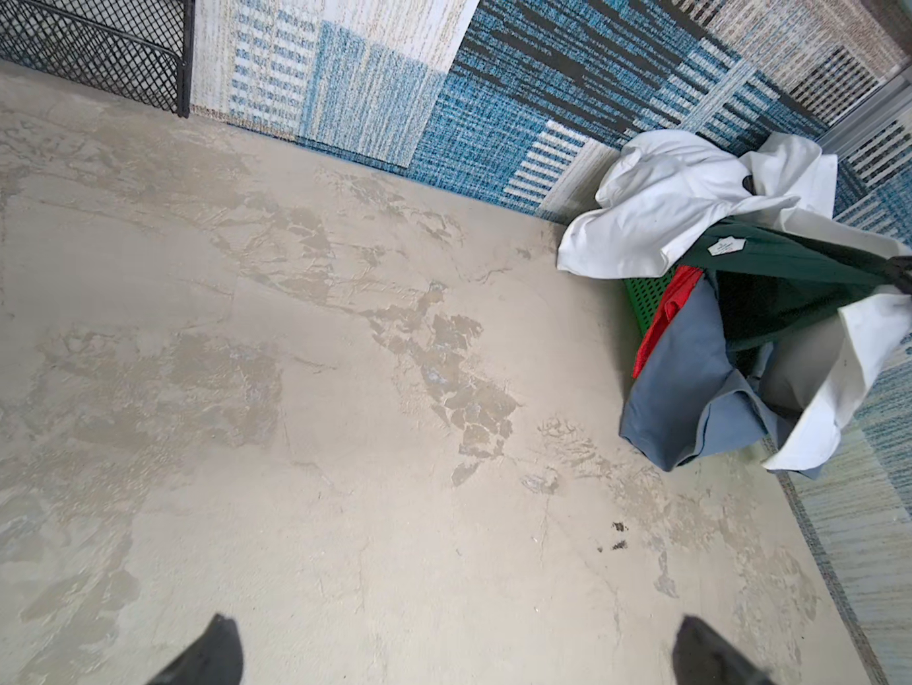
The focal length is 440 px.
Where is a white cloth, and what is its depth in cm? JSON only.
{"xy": [669, 188], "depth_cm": 53.8}
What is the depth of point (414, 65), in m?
0.449
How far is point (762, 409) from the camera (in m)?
0.456
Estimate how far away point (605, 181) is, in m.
0.587
